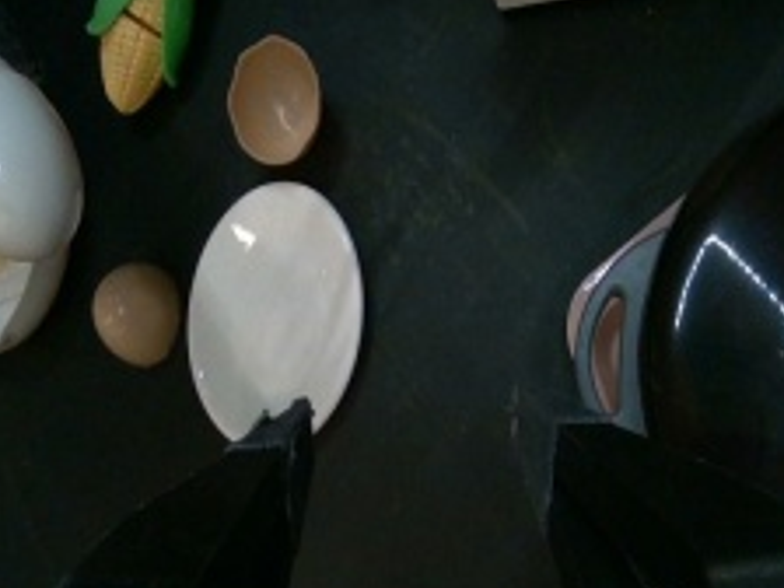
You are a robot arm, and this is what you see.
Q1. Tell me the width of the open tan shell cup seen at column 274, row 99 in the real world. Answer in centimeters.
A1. The open tan shell cup seen at column 274, row 99: about 4.6 centimeters.

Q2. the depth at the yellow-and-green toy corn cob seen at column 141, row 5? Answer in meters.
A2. Approximately 0.287 meters.

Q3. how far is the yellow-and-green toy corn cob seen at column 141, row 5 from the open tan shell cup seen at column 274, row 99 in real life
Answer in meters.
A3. 0.090 meters or so.

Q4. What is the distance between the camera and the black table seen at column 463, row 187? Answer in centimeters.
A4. 24.9 centimeters.

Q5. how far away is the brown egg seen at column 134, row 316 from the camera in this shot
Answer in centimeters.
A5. Close to 28.8 centimeters.

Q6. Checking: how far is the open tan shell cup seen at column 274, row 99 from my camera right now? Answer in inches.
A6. Roughly 10.5 inches from the viewpoint.

